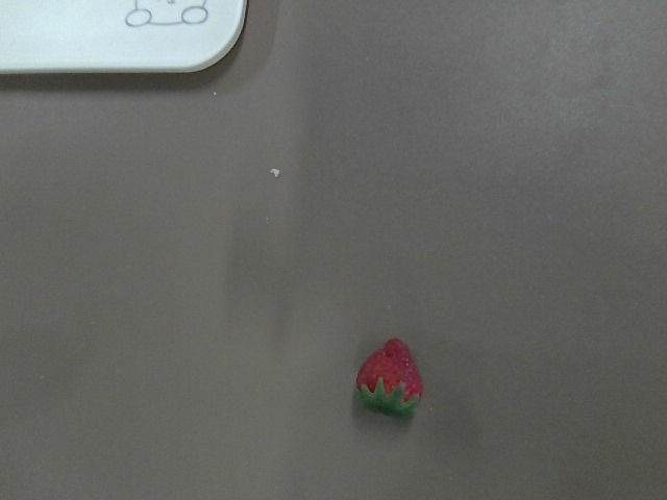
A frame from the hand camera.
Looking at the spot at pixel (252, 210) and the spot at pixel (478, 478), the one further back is the spot at pixel (252, 210).
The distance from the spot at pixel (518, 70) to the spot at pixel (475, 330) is 0.127 metres.
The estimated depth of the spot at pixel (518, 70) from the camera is 0.233 metres.
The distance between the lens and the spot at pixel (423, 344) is 0.225 metres.
